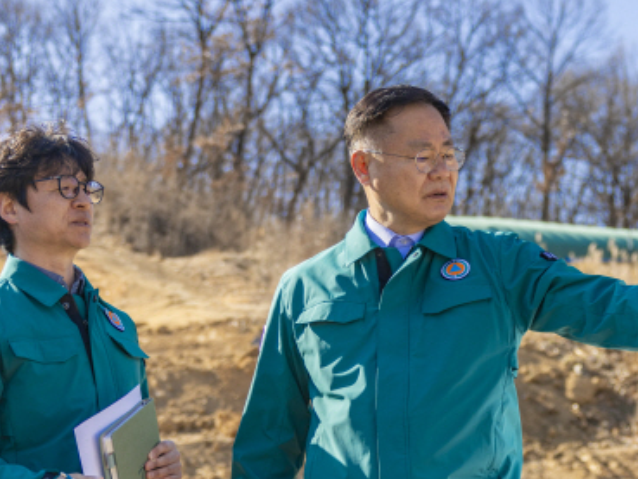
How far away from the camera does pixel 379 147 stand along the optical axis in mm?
2589

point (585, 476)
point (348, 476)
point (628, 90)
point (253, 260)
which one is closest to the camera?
point (348, 476)

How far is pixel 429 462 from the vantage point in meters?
2.24

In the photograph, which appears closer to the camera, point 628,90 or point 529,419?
point 529,419

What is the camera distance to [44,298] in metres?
2.47

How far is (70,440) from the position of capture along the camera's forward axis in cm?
239

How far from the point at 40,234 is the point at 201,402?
449 cm

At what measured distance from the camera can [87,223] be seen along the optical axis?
262 centimetres

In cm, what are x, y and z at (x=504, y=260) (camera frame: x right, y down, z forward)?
(52, 6, 251)

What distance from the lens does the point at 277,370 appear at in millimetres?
2638

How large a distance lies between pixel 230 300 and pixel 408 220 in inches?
367

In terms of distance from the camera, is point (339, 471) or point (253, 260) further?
point (253, 260)

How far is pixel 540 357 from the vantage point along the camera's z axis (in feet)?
25.8

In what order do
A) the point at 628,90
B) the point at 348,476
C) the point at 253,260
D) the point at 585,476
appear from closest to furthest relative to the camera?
the point at 348,476, the point at 585,476, the point at 253,260, the point at 628,90

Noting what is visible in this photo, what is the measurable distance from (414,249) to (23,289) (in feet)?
3.42

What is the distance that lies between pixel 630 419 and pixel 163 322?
15.3ft

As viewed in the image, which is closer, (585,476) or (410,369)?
(410,369)

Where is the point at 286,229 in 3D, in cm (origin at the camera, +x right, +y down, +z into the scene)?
(-61, -19, 1743)

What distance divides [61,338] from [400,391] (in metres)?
0.91

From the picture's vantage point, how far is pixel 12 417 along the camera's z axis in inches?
93.1

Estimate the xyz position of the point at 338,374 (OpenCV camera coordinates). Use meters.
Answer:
(0.05, 0.36, 2.42)

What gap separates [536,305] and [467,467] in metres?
0.49

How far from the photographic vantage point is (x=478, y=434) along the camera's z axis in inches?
90.9
